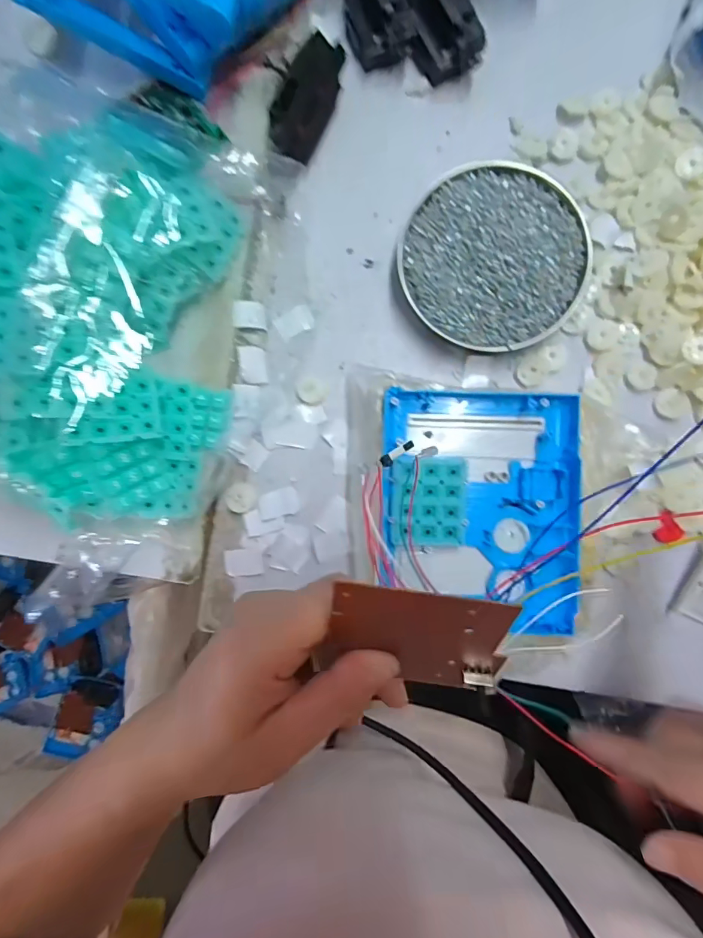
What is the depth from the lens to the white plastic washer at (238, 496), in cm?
34.0
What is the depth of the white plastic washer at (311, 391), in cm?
34.1
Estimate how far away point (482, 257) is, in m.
0.310
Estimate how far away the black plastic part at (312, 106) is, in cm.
33.1
